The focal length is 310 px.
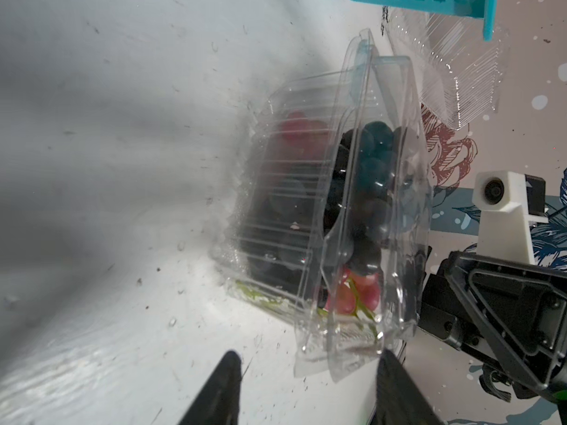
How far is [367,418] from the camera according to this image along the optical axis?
441 mm

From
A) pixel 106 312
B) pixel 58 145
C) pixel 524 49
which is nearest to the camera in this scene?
pixel 58 145

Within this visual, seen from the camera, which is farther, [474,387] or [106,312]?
[474,387]

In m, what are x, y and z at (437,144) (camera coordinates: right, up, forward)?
(0.317, 0.131, 0.613)

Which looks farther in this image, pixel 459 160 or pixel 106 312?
pixel 459 160

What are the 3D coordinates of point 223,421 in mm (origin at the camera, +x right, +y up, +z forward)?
(-14, -46, 80)

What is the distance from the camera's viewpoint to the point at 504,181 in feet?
0.776

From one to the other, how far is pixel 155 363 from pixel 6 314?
0.056 m

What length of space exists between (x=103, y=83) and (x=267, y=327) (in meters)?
0.150

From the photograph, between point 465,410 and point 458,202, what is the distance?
0.383 metres

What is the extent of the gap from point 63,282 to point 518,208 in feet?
0.935

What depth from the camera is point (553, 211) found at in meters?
0.505

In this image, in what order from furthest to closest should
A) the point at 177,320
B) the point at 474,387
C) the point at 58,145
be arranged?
the point at 474,387 → the point at 177,320 → the point at 58,145

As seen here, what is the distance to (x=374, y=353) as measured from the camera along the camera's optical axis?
0.144 meters

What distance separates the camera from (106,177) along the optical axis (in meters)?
0.102

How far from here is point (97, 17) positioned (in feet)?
0.300

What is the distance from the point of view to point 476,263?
175 mm

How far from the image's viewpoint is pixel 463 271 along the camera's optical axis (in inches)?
6.84

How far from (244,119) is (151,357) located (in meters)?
0.102

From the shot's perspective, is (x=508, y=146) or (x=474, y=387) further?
(x=474, y=387)

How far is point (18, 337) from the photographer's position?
3.60 inches

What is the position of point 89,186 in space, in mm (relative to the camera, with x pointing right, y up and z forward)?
(-58, 8, 99)

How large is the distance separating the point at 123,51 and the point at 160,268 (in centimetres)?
7.2
